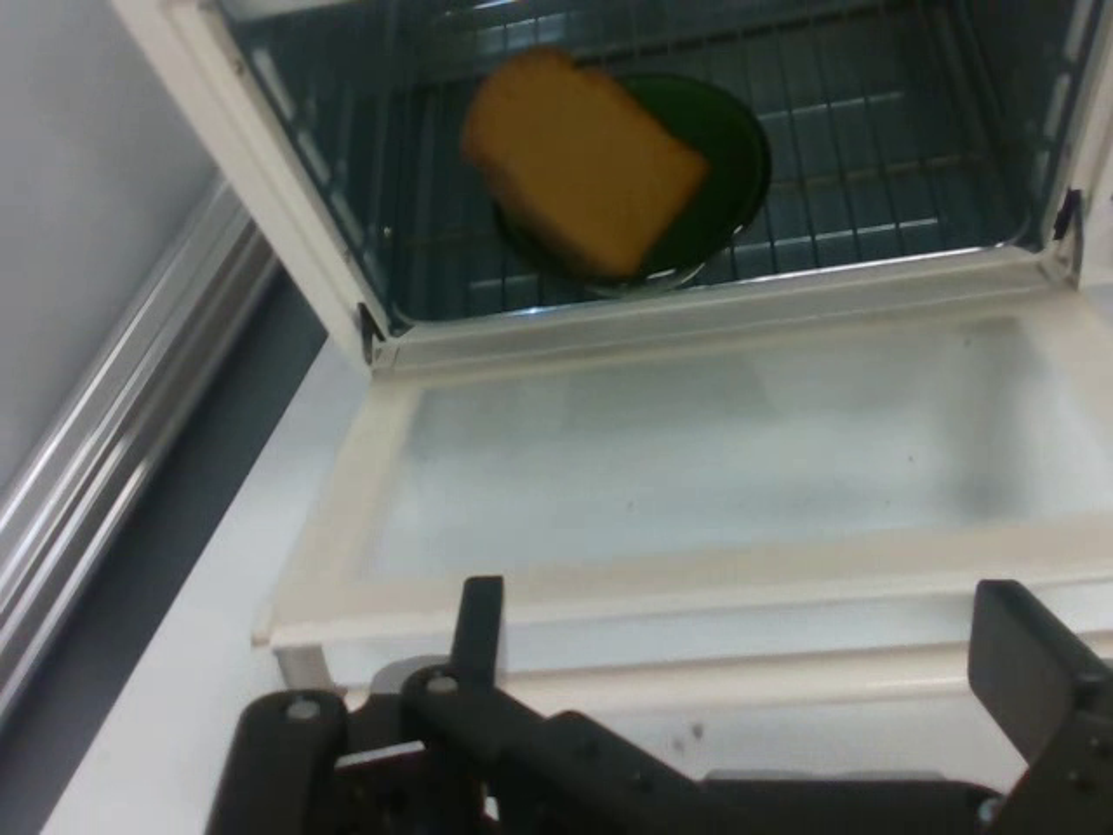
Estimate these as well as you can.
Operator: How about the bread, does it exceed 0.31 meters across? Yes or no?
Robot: No.
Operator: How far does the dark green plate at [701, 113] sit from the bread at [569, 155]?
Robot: About 0.084 meters.
